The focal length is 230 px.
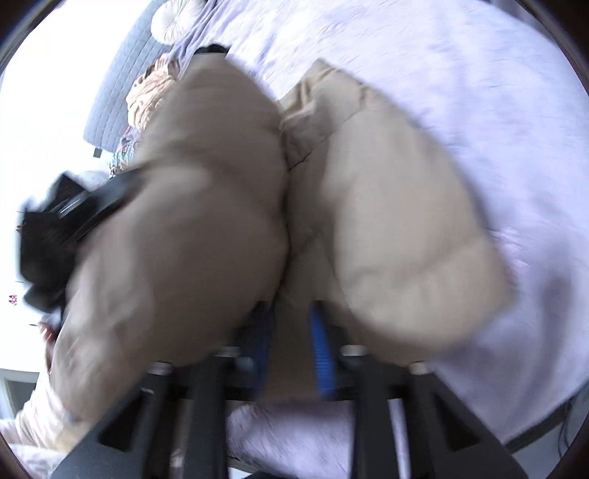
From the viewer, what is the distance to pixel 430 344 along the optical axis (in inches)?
3.84

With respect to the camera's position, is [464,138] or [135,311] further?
[464,138]

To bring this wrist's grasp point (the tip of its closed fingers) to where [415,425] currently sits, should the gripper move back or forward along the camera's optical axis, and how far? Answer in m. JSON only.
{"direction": "back", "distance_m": 0.083}

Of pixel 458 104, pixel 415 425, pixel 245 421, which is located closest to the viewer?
pixel 415 425

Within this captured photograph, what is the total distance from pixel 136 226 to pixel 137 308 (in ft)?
0.12

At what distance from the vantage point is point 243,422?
0.706 feet

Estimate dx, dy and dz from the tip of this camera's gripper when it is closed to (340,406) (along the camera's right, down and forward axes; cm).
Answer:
(4.1, 9.1, 2.1)

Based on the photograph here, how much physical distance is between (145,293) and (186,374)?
3.7cm

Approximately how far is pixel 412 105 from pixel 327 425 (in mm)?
302

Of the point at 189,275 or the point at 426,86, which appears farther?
the point at 426,86

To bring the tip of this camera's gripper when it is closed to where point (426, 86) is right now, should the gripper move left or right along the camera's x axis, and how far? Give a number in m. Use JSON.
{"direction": "right", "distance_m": 0.132}

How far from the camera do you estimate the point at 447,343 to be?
9.3 cm

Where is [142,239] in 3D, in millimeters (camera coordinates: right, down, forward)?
(-63, -5, 83)

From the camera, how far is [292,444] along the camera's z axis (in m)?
0.17

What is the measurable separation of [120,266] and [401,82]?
27.4 centimetres

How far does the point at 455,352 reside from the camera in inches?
3.79

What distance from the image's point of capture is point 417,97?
0.506 feet

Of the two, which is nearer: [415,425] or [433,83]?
[415,425]

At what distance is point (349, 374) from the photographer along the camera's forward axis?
7.0 cm

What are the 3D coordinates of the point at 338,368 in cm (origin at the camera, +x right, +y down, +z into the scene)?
(1.8, 4.2, 7.2)

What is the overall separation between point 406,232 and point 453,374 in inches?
3.66

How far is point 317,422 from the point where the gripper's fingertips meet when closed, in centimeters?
12.0

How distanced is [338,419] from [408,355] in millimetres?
95

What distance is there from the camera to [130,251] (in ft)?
0.26

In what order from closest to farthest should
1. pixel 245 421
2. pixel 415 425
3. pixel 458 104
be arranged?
pixel 415 425, pixel 458 104, pixel 245 421

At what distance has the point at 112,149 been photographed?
1.31 meters

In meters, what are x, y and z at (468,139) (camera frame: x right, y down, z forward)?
(0.147, -0.092, 0.125)
